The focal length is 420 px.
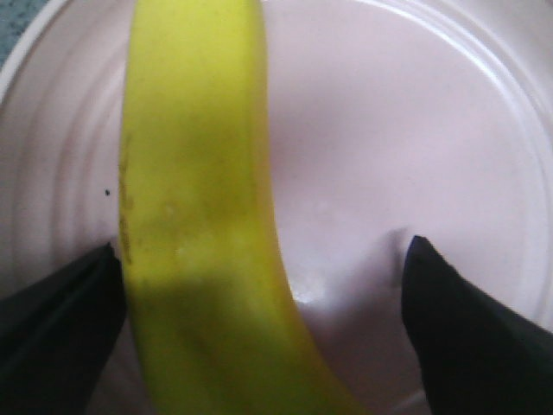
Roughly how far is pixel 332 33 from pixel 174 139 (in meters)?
0.075

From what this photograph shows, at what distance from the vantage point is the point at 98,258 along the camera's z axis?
0.304 feet

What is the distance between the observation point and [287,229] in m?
0.134

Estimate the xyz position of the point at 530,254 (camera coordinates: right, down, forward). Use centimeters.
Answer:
(8.3, 2.2, 14.0)

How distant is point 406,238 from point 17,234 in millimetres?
114

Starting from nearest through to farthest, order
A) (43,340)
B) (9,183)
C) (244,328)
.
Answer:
(43,340) < (244,328) < (9,183)

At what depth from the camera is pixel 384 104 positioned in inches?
5.64

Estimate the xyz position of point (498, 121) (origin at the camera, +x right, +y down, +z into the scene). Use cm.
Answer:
(7.5, -2.3, 14.5)

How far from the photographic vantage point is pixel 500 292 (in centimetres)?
13.8

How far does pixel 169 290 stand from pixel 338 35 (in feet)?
0.332

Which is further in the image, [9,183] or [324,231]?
[324,231]

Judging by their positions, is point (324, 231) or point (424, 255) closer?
point (424, 255)

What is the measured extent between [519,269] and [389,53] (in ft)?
0.273

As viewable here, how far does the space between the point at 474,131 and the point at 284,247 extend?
75mm

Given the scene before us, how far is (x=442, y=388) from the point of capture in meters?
0.092

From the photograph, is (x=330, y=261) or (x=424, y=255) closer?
(x=424, y=255)

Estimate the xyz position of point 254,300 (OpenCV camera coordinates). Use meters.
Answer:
(-0.005, 0.025, 0.095)

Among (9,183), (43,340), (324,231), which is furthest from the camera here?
(324,231)

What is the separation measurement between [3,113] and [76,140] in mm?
20

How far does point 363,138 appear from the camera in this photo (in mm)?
141

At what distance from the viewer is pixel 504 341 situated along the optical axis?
0.072 m

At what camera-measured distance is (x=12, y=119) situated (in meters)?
0.115

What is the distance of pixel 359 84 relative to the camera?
0.143 metres
